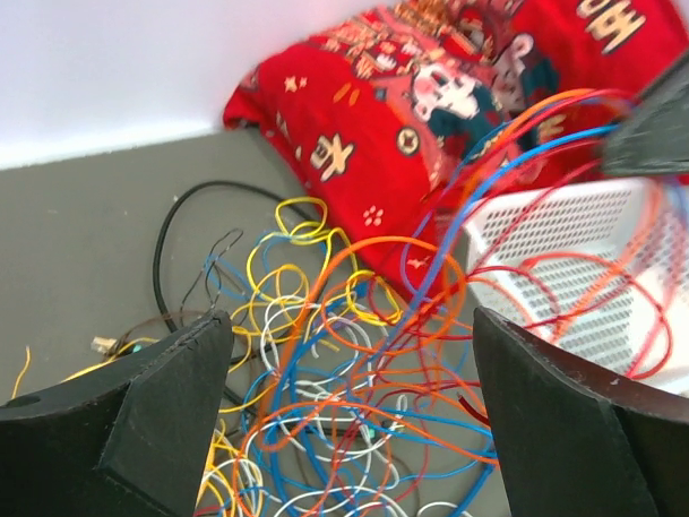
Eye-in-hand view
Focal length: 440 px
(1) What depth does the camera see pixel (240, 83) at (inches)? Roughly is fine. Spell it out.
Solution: twenty-seven inches
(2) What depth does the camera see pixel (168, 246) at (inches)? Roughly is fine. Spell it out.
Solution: twenty inches
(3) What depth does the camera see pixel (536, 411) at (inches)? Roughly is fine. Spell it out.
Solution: four inches
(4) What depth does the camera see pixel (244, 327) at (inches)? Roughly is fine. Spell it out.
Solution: eighteen inches
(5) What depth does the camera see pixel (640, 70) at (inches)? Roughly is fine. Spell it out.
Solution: twenty-one inches
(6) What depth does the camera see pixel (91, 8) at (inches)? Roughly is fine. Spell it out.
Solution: twenty inches
